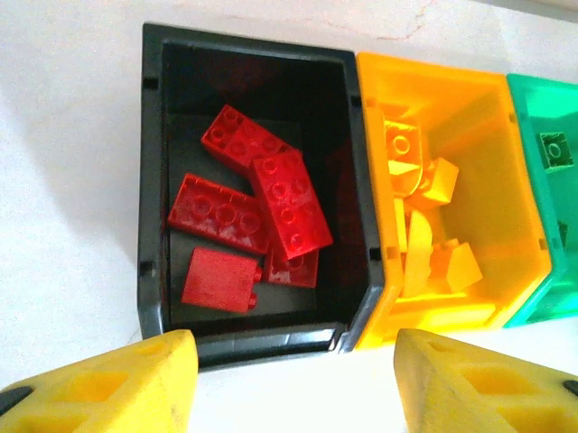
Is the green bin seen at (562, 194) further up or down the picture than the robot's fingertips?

up

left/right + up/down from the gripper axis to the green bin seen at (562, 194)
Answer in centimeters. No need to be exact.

right 24 centimeters and down 5 centimeters

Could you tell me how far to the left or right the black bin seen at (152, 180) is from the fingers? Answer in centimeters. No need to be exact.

left 6 centimeters

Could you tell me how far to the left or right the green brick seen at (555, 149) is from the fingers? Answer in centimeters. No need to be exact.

right 23 centimeters

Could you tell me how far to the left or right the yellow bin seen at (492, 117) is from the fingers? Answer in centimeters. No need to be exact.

right 14 centimeters

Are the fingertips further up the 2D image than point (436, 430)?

yes

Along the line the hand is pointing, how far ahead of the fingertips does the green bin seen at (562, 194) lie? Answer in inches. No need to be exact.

9 inches

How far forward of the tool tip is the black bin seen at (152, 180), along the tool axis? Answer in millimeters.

83 millimeters

